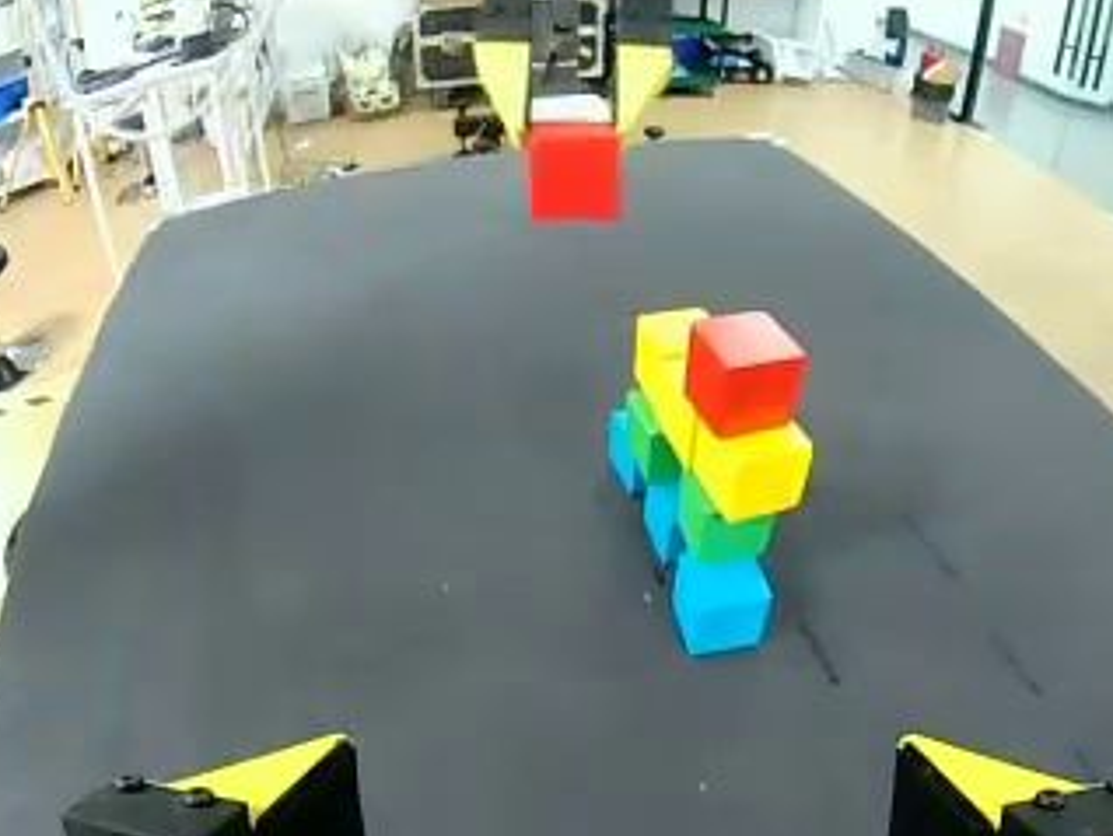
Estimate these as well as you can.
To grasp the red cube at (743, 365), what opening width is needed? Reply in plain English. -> Approximately 3.9 centimeters.
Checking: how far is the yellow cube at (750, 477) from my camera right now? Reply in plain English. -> I'd say 25.0 centimeters.
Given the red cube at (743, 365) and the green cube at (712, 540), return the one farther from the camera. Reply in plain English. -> The green cube, I'd say.
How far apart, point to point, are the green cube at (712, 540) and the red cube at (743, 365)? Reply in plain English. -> Just about 7.4 centimeters.
